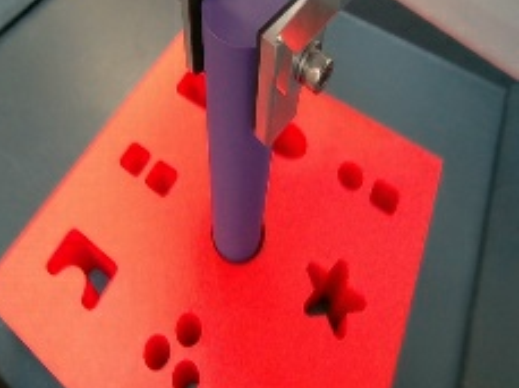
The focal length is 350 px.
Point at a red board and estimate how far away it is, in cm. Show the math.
Position in the image: (118, 284)
Endpoints: (47, 201), (402, 339)
Size in pixels = √((402 − 47)² + (339 − 201)²) = 381 px
True size ≈ 23.7 cm
Depth = focal length × true size / size in pixels = 350 × 23.7 / 381 = 21.8 cm
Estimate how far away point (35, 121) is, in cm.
34.6
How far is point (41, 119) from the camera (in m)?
0.35
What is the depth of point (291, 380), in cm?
19.3
